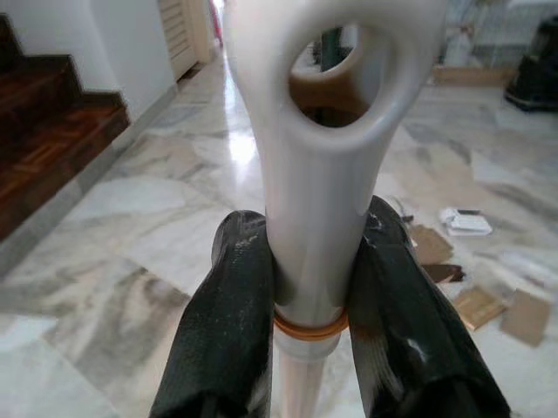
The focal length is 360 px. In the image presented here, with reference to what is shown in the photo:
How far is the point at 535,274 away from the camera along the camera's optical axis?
103.7 centimetres

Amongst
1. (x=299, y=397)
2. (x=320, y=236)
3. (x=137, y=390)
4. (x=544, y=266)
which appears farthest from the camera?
(x=544, y=266)

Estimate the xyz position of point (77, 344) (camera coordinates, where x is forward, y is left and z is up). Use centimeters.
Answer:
(94.0, 54.1, -36.3)

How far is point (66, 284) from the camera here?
109.6cm

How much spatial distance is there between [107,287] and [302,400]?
1.095m

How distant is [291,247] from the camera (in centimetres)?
7.2

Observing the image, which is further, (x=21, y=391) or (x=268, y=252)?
(x=21, y=391)

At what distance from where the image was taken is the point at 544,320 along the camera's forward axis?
2.975 feet

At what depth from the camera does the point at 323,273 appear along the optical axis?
7.6cm

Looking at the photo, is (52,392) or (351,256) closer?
(351,256)

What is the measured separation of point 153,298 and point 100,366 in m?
0.212

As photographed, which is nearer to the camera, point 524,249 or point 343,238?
point 343,238

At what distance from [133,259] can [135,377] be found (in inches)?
15.92

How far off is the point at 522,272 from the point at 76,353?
1263mm

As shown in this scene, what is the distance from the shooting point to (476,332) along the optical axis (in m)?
0.905

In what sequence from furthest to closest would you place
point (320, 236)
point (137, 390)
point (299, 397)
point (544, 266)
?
1. point (544, 266)
2. point (137, 390)
3. point (299, 397)
4. point (320, 236)

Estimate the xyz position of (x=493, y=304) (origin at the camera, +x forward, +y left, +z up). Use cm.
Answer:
(94.4, -56.1, -25.8)

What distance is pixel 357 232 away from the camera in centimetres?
7.2

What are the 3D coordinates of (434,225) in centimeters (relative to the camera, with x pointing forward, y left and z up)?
(122.2, -52.4, -6.1)

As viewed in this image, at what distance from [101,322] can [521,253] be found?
1.262 meters

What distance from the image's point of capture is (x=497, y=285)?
1.014 m

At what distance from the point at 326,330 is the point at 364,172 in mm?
49

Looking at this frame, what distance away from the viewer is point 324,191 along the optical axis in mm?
62
